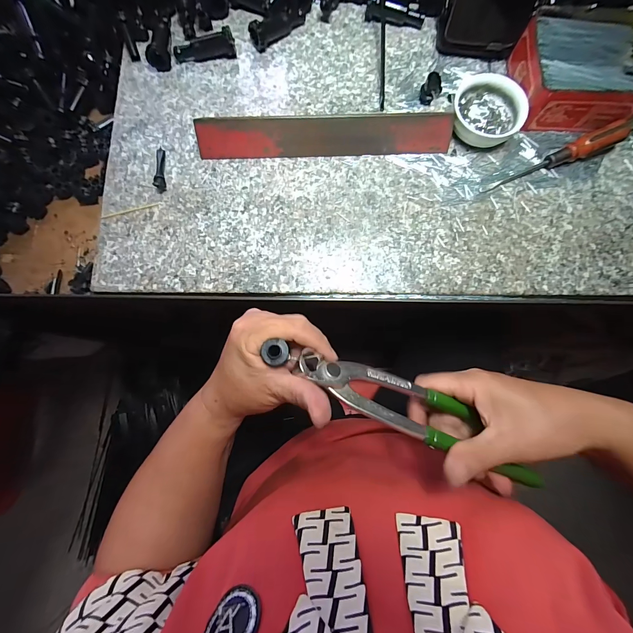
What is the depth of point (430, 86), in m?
0.324
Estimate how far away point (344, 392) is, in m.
0.217
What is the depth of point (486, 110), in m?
0.311
